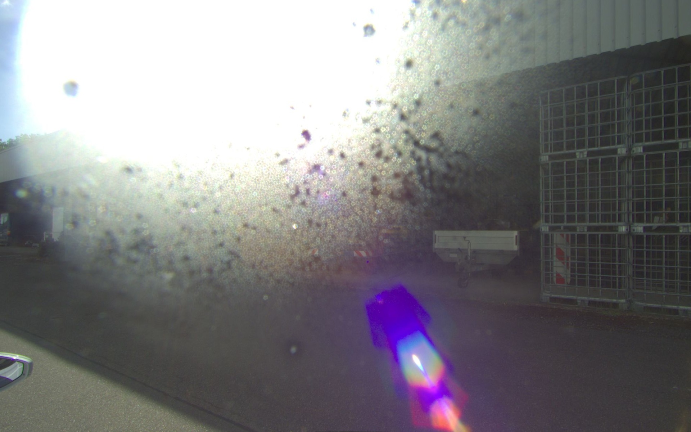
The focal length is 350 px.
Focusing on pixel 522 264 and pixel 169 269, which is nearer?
pixel 522 264

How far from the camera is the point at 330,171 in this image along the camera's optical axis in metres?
22.0

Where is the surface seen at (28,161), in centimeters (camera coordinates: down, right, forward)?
(-312, -1677, 1868)

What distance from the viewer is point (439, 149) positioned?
16.6 meters

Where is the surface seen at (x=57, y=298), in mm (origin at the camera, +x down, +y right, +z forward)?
(1459, -5754, 7057)

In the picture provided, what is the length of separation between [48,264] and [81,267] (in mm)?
2081

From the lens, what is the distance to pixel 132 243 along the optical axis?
45.4ft

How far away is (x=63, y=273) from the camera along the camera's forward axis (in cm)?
1055

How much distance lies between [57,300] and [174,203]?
1492 centimetres

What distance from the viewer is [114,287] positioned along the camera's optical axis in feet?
27.0

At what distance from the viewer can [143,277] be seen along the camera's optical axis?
981 cm

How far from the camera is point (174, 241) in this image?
1467 centimetres

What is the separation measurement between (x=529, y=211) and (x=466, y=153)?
5.22 meters

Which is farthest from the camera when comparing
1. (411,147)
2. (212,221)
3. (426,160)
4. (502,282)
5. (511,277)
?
(212,221)

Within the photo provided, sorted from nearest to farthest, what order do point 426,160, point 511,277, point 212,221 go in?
point 511,277, point 426,160, point 212,221

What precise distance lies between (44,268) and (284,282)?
9.28 metres

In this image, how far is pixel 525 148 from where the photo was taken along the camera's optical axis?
15.8 m

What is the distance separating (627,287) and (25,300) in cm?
1099

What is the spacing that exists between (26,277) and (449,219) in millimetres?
15747

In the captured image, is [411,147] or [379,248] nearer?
[379,248]

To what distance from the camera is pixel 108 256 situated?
13.7m

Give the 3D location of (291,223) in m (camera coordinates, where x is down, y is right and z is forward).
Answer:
(0.01, -1.58, 10.23)

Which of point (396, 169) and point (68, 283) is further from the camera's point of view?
point (396, 169)
